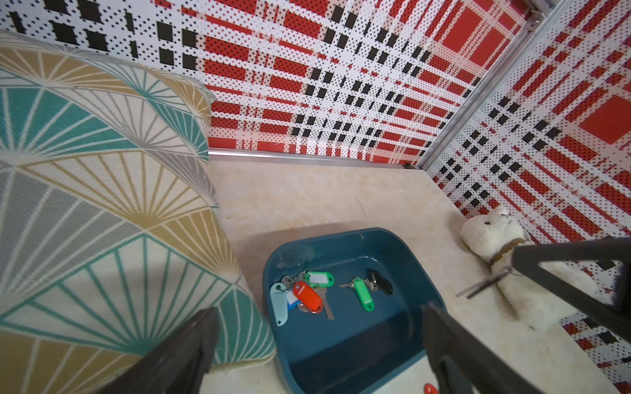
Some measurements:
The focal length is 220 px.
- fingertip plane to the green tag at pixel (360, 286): 0.19 meters.
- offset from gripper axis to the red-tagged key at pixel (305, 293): Left by 0.02 meters, then down by 0.17 meters.
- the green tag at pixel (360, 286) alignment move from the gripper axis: Right by 0.07 meters, then down by 0.20 meters.
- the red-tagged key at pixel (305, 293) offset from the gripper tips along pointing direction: 0.16 meters.
